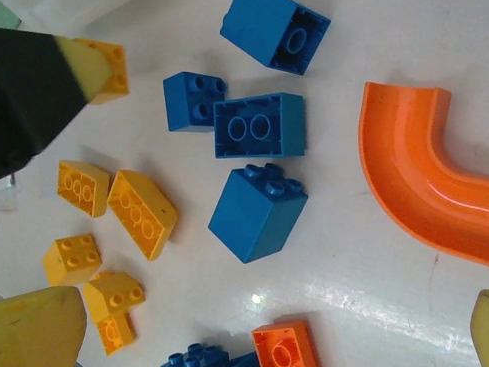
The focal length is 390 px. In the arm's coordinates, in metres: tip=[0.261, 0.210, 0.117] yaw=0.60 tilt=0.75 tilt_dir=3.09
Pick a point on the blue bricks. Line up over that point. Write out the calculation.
Blue bricks: at (255, 212)
Where the gripper would land: (416, 234)
Error right in the image ~ -0.069 m
Error up in the image ~ 0.007 m
Image right, in the arm's axes = (cos(yaw), sin(yaw)) = (cos(0.60), sin(0.60)) = (0.825, 0.565)
Image up, in the arm's axes = (-sin(yaw), cos(yaw)) = (-0.565, 0.825)
Move = error right * image right + error up * image up = -0.069 * (0.825, 0.565) + 0.007 * (-0.565, 0.825) = (-0.061, -0.033) m
Goal = tip + move = (0.261, 0.210) + (-0.061, -0.033) = (0.200, 0.177) m
Distance to move = sqrt((-0.061)**2 + (-0.033)**2) = 0.069 m
Lined up to begin with (within 0.02 m)? 0.069 >= 0.02, so no
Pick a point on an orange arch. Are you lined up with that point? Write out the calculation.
Orange arch: at (425, 177)
Where the gripper would land: (416, 234)
Error right in the image ~ 0.007 m
Error up in the image ~ 0.027 m
Image right, in the arm's axes = (cos(yaw), sin(yaw)) = (cos(0.60), sin(0.60)) = (0.825, 0.565)
Image up, in the arm's axes = (-sin(yaw), cos(yaw)) = (-0.565, 0.825)
Move = error right * image right + error up * image up = 0.007 * (0.825, 0.565) + 0.027 * (-0.565, 0.825) = (-0.009, 0.026) m
Goal = tip + move = (0.261, 0.210) + (-0.009, 0.026) = (0.252, 0.236) m
Distance to move = sqrt((-0.009)**2 + 0.026**2) = 0.028 m
Lined up (within 0.02 m)? 0.028 >= 0.02, so no
